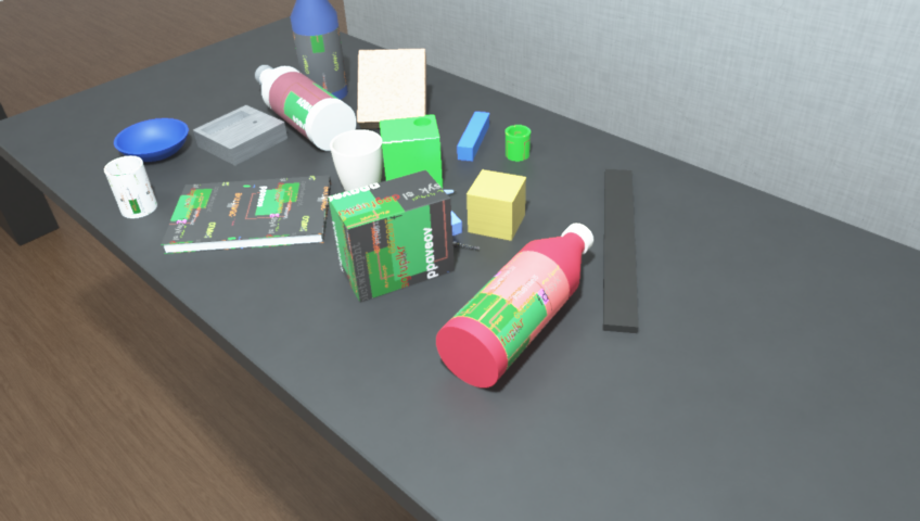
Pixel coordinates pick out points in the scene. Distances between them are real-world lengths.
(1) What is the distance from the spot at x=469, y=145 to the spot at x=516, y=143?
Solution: 6.1 cm.
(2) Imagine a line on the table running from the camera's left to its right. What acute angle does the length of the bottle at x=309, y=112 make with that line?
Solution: 53 deg.
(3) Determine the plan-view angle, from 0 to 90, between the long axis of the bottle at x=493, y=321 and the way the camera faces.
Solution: 37 deg.
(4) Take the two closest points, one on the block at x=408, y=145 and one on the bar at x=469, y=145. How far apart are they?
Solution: 2.8 cm.
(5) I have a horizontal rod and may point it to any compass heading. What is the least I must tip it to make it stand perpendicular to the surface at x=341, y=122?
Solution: 0 deg.
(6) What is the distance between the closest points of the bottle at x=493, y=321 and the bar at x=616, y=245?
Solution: 2.2 cm.
